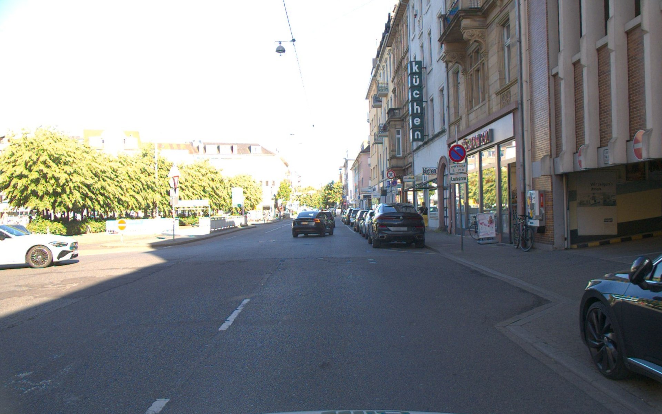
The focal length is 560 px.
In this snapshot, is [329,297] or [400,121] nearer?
[329,297]

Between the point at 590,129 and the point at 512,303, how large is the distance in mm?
6497

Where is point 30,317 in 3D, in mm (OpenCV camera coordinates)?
(-4901, 1739, 8929)

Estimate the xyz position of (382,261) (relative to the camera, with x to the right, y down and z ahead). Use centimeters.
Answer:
(132, 158, 1602)

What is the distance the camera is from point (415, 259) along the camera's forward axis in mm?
16225

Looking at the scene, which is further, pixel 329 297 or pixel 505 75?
pixel 505 75

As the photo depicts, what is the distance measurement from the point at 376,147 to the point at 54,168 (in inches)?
1650

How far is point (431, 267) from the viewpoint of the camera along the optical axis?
14.1m

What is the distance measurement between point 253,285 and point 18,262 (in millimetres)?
9854

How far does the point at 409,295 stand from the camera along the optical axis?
9.70 meters

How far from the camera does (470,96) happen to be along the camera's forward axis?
2484 cm

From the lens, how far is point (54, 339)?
706 centimetres

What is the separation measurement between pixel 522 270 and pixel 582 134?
4285mm

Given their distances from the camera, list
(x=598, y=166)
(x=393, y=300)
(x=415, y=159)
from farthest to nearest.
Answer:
1. (x=415, y=159)
2. (x=598, y=166)
3. (x=393, y=300)

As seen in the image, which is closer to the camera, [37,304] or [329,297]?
[329,297]

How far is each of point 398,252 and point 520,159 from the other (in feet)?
16.6

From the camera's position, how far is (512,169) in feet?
69.1

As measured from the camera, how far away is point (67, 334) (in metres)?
7.35

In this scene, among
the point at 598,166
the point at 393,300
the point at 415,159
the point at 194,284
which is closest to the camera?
the point at 393,300

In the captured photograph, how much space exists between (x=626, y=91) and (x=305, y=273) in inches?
320

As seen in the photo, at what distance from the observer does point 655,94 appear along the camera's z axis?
430 inches

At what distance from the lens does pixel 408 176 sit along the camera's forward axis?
3994 cm

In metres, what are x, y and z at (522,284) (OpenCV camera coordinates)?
(3.65, 1.51, 10.94)
